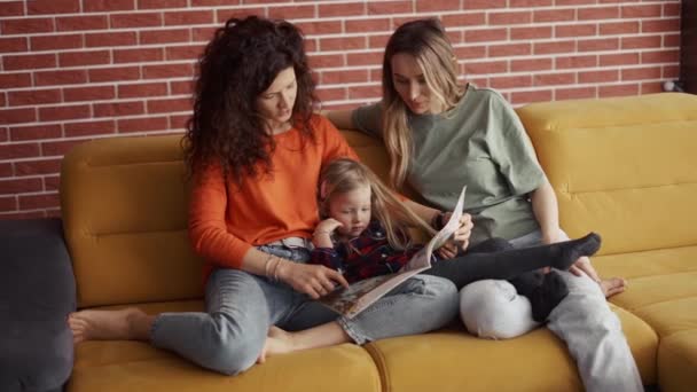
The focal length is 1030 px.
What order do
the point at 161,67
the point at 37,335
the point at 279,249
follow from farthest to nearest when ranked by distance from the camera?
the point at 161,67, the point at 279,249, the point at 37,335

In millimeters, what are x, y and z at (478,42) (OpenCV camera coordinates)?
(533, -627, 4238)

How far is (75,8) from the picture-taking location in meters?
3.89

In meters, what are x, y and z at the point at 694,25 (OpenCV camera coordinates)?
(1.43, -0.70, 4.28)

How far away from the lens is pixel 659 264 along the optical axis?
2.90 meters

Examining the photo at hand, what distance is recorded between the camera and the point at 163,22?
397cm

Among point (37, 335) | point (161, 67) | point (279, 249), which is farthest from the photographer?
point (161, 67)

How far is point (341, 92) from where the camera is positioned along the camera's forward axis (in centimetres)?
418

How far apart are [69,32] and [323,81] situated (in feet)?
3.28

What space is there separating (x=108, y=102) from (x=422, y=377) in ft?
7.21

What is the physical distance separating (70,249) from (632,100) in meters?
1.72

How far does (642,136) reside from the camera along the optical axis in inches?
121

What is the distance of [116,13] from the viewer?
3926 mm

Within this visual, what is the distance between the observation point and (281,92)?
260 cm

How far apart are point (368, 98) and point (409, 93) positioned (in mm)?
1457

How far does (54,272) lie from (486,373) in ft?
3.60

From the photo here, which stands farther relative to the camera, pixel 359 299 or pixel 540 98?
pixel 540 98

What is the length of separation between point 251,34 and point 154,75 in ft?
4.91

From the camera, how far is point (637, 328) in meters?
2.42

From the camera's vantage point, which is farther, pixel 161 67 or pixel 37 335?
pixel 161 67

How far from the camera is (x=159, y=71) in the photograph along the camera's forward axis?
4016mm

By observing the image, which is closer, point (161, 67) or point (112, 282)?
point (112, 282)

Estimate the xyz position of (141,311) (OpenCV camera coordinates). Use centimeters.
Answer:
(-52, 29, 258)
